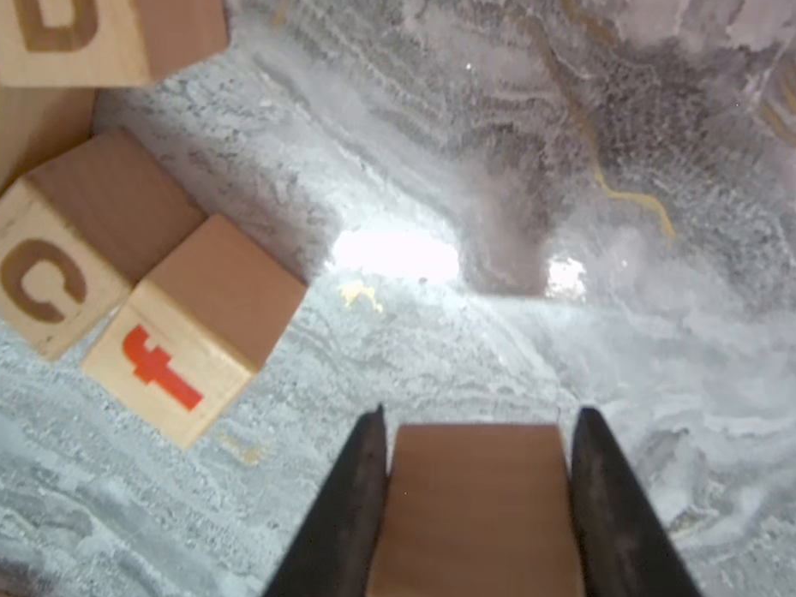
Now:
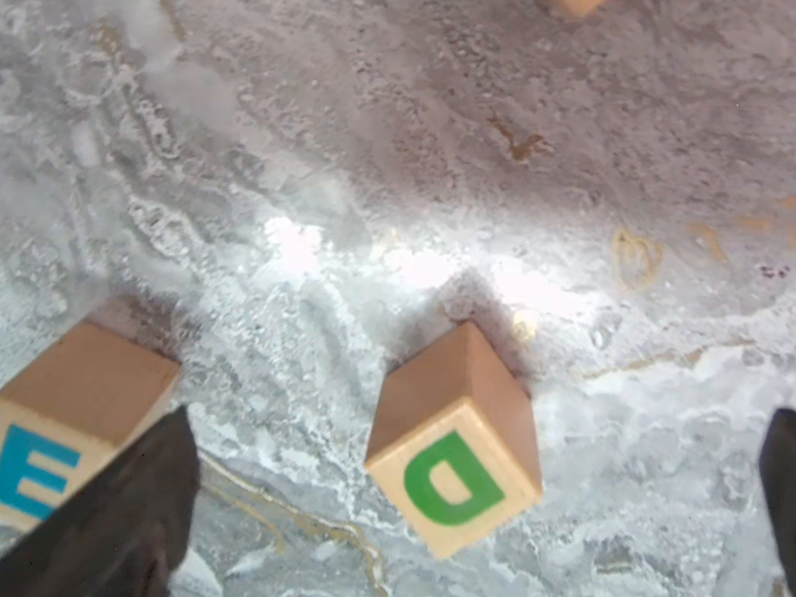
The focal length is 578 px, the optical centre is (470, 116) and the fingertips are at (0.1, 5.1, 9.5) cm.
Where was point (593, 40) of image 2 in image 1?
[282, 374]
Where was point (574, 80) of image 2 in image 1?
[276, 403]
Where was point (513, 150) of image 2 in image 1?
[244, 455]
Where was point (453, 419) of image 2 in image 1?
out of view
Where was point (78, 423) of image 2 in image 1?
out of view
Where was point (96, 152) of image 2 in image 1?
out of view
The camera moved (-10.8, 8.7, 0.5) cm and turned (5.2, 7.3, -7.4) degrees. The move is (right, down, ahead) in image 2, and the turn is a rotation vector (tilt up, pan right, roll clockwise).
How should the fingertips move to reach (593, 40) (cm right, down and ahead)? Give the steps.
In image 1: (282, 374)
Lens distortion: small
Corrected for the turn = (282, 374) rotated by (-5.2, -7.3, 7.4) degrees = (146, 422)
Shift in x = 146 − 593 = -447 px
Pixels from centre = 146 − 470 = -324 px
Depth = (focal length × move right − pixels from centre × move ahead) ÷ shift = (578 × (-10.8) − (-324) × 0.5) ÷ (-447) = (-6242.4 − (-162)) ÷ (-447) = -6080.4 ÷ (-447) = 13.6 cm
Right of the camera = (x − centre x) × depth ÷ focal length = (593 − 470) × 13.6 ÷ 578 = 2.9 cm
Down from the camera = (y − centre y) × depth ÷ focal length = (40 − 116) × 13.6 ÷ 578 = -1.8 cm
Offset = (right, down, depth) − fingertips = (2.9, -1.8, 13.6) − (0.1, 5.1, 9.5) = (2.8, -6.9, 4.1) cm
Between the fingers? no
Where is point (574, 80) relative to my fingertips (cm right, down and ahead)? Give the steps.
In image 1: (276, 403)
Lens distortion: small
Corrected for the turn = (276, 403) rotated by (-5.2, -7.3, 7.4) degrees = (133, 455)
Shift in x = 133 − 574 = -441 px
Pixels from centre = 133 − 470 = -337 px
Depth = (focal length × move right − pixels from centre × move ahead) ÷ shift = (578 × (-10.8) − (-337) × 0.5) ÷ (-441) = (-6242.4 − (-168.5)) ÷ (-441) = -6073.9 ÷ (-441) = 13.8 cm
Right of the camera = (x − centre x) × depth ÷ focal length = (574 − 470) × 13.8 ÷ 578 = 2.5 cm
Down from the camera = (y − centre y) × depth ÷ focal length = (80 − 116) × 13.8 ÷ 578 = -0.9 cm
Offset = (right, down, depth) − fingertips = (2.5, -0.9, 13.8) − (0.1, 5.1, 9.5) = (2.4, -6.0, 4.3) cm
Between the fingers? no
